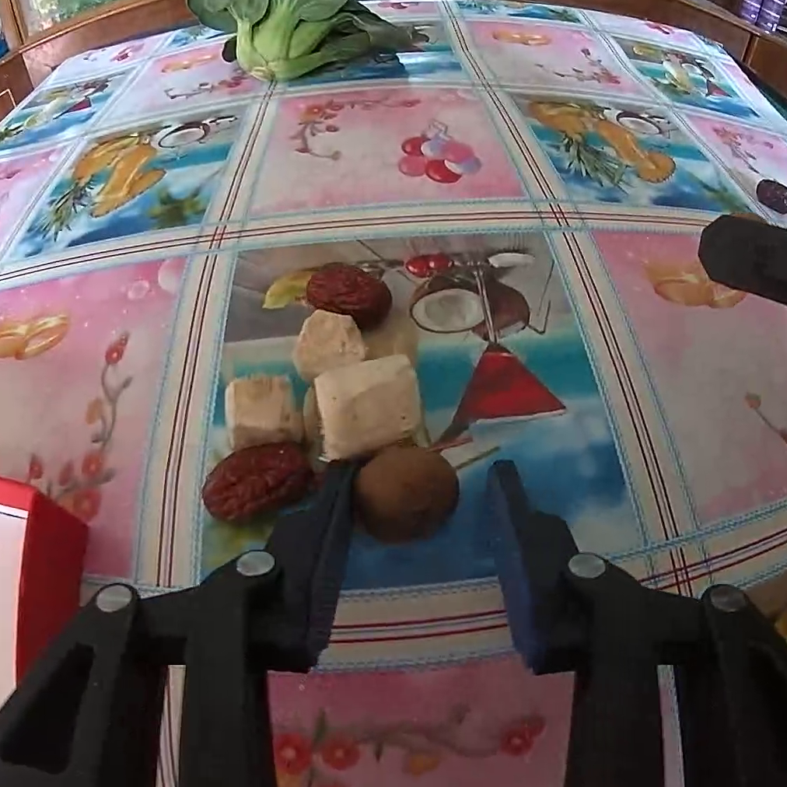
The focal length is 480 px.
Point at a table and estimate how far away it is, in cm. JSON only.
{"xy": [735, 389], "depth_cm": 14.2}
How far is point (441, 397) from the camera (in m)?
0.139
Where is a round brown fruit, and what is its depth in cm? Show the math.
Pixel: (406, 494)
Opposite edges: (403, 442), (409, 542)
Apparent size = sqrt((409 - 403)^2 + (542 - 442)^2) = 100 px
True size ≈ 2.4 cm
Depth = focal length * true size / apparent size = 480 * 2.4 / 100 = 11.5 cm
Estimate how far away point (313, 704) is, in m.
0.089
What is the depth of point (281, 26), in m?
0.239
